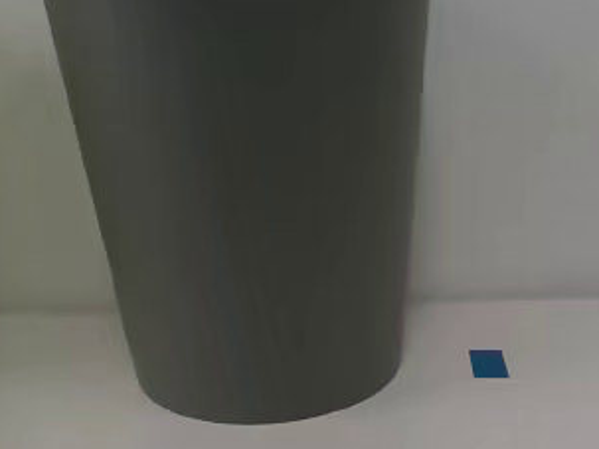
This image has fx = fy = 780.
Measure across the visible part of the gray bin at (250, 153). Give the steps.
True size ≈ 16.3 cm
Edges: (92, 187), (414, 168)
Apparent size = √((414 − 92)² + (187 − 168)²) = 323 px
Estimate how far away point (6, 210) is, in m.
0.560
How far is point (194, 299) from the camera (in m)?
0.379
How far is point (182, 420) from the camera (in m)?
0.407
